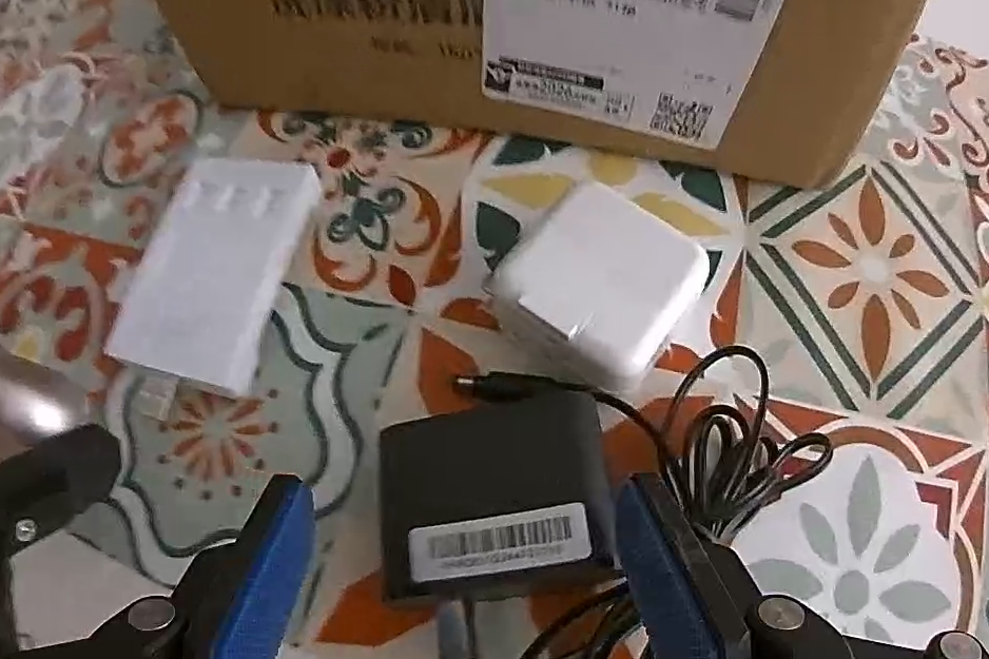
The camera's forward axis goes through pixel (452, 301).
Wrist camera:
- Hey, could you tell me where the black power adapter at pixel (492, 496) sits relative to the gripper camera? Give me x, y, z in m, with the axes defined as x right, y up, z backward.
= 0.006, -0.037, -0.134
